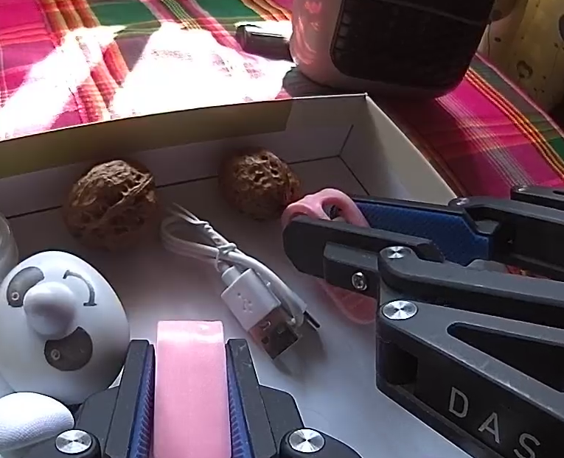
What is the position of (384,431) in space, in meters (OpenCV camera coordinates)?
(0.034, 0.062, 0.130)

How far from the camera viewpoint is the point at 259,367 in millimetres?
132

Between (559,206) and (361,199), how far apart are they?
69mm

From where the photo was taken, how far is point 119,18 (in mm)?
248

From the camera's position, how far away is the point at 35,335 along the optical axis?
0.099 m

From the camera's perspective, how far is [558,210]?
0.388 feet

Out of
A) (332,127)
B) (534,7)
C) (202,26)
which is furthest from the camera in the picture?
(534,7)

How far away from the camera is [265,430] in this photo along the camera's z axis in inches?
3.22

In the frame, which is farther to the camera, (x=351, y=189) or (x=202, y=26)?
(x=202, y=26)

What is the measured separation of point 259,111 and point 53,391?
4.53 inches

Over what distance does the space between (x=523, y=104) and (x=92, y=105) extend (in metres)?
0.327

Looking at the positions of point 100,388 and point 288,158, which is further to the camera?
point 288,158

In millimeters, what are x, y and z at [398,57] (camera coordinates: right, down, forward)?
(65, -90, 225)

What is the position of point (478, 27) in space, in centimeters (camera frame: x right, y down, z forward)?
(11.5, -11.0, 22.1)

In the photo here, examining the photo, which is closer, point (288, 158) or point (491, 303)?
point (491, 303)

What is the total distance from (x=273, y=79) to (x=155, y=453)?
198 mm

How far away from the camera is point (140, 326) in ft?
0.422

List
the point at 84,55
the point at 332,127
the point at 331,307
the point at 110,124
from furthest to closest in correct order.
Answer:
the point at 84,55 → the point at 332,127 → the point at 331,307 → the point at 110,124

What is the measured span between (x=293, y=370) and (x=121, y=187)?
0.250ft

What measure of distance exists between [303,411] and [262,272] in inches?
1.73

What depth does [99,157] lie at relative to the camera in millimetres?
137

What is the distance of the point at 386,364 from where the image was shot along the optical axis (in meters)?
0.088

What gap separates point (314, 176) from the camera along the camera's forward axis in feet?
0.628
